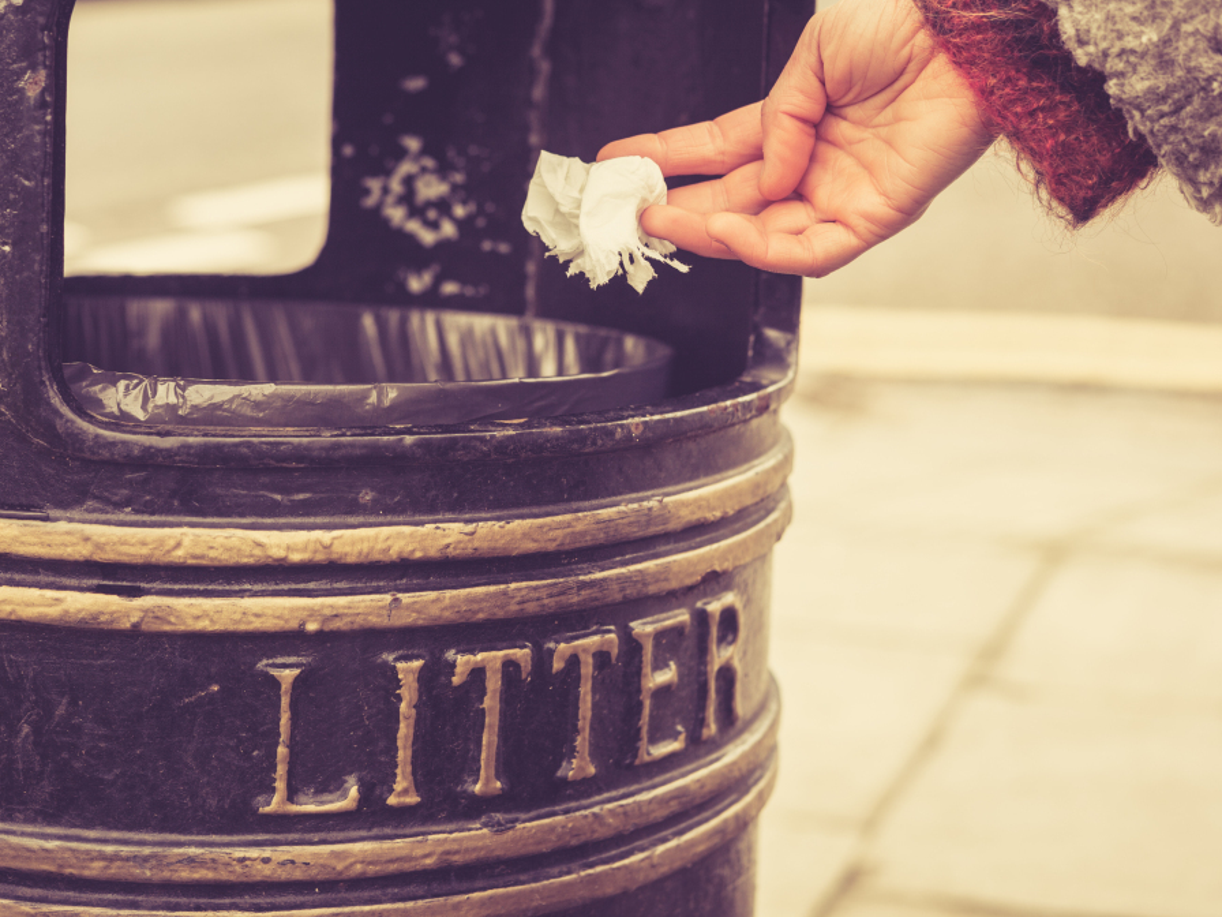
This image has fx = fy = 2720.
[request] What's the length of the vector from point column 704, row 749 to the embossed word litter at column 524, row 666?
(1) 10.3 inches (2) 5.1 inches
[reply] (2)
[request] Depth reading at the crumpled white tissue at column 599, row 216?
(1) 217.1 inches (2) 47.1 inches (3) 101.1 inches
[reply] (2)
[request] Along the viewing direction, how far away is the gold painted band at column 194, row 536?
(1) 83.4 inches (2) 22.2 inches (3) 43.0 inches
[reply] (3)
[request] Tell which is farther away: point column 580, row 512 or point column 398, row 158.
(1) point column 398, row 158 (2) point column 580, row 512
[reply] (1)
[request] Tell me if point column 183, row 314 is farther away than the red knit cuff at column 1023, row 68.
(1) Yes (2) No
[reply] (1)
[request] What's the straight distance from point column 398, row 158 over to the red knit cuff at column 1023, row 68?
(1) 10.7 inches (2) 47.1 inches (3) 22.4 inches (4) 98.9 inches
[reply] (3)
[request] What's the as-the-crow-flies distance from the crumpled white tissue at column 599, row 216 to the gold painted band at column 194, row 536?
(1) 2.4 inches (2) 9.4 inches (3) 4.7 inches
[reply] (2)
